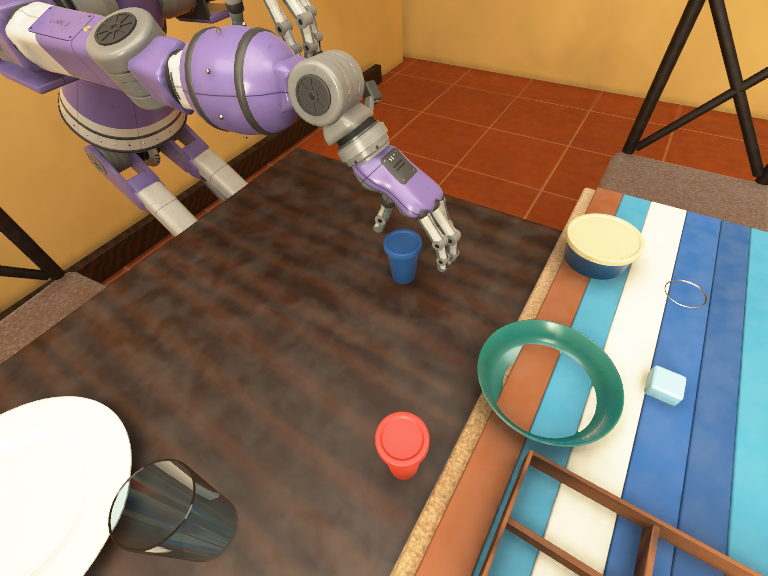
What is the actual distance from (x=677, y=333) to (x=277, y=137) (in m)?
2.257

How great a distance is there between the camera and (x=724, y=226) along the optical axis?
0.633m

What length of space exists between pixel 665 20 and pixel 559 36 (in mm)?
583

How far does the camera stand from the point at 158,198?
3.477ft

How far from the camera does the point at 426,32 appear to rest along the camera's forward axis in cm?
304.3

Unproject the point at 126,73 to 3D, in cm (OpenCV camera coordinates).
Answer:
(-32.7, -27.2, 49.7)

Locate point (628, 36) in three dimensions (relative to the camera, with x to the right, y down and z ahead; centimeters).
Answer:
(150.4, -154.7, 240.5)

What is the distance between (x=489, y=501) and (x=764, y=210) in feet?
4.221

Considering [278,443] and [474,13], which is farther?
[474,13]

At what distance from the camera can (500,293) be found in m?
0.590

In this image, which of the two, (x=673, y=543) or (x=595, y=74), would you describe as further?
(x=595, y=74)

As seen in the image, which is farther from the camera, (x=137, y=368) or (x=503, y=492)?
(x=137, y=368)

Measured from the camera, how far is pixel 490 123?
8.109 feet

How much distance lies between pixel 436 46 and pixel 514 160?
59.49 inches

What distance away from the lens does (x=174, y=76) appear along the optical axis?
46.2cm

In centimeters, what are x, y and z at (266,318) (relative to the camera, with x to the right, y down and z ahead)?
(-17.6, 4.6, 58.5)

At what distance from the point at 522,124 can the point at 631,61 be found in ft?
2.686

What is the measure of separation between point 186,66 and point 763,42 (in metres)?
3.032

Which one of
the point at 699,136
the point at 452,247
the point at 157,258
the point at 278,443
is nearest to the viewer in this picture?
the point at 278,443

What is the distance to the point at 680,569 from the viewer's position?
353 mm

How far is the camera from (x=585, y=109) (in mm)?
2519

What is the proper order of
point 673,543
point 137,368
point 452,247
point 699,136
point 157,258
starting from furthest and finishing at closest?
point 699,136
point 157,258
point 137,368
point 452,247
point 673,543

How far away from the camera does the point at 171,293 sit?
0.628 m
